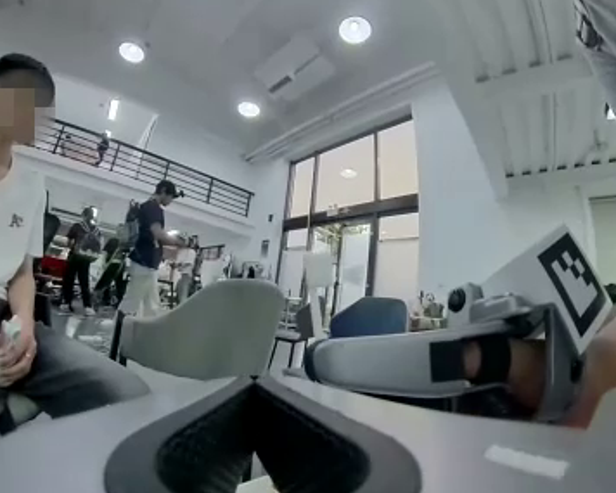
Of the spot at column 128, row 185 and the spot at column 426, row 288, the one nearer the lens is the spot at column 426, row 288.
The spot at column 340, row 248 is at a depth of 527 centimetres.
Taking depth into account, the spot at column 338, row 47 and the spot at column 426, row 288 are 435 centimetres apart.
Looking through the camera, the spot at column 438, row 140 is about 399 centimetres away.
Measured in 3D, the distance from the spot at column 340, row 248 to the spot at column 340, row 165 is 188 centimetres.
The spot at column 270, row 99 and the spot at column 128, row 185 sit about 375 centimetres from each other.
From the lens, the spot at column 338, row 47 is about 417 centimetres away.
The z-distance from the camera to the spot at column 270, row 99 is 553 centimetres.
